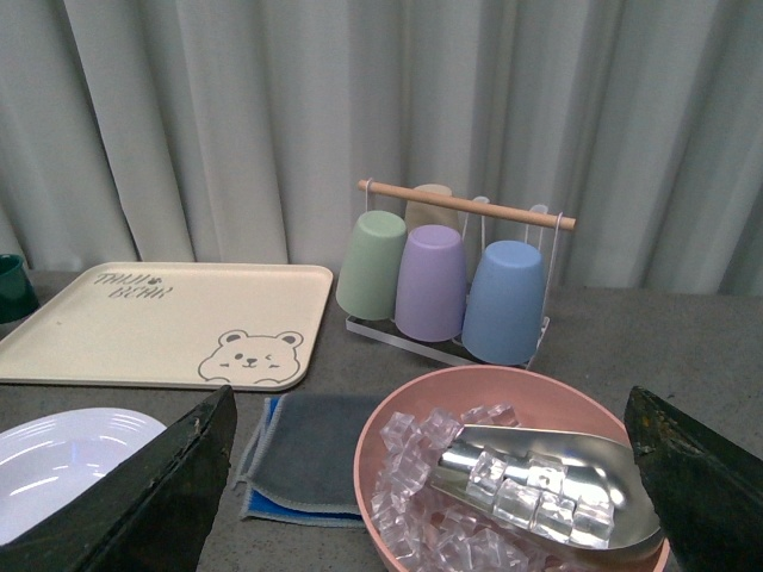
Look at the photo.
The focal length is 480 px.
Figure out if the end effector must move up or down in its own image frame to point at the pink bowl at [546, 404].
Answer:
Down.
Distance the end effector must still advance to come level with the pink bowl?
Answer:
21.3cm.
The pink bowl — left of the gripper or not? (Y/N)
Answer:
N.
